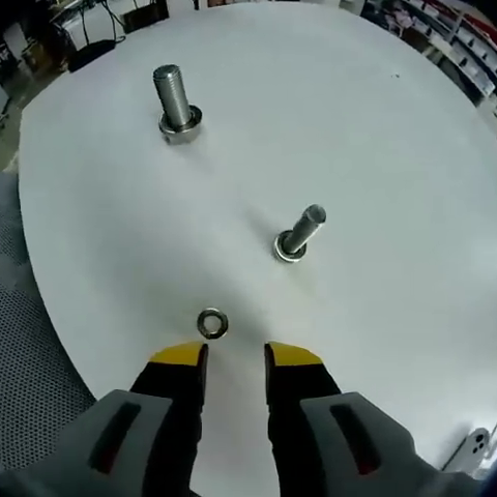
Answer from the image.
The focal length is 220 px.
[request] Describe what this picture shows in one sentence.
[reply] A gripper with yellow-tipped fingers reaches over a white table holding a few pieces of metal hardware, with a cluttered room behind.
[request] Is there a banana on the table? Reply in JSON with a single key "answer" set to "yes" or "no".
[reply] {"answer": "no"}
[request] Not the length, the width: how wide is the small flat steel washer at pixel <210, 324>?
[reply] Roughly 2.0 cm.
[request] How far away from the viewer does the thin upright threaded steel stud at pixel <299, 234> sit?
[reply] Roughly 10.8 cm.
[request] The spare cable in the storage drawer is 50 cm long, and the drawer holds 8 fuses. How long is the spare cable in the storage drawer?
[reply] 50 cm
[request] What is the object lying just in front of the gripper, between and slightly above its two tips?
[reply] It is a small metal ring that looks like a nut or washer.
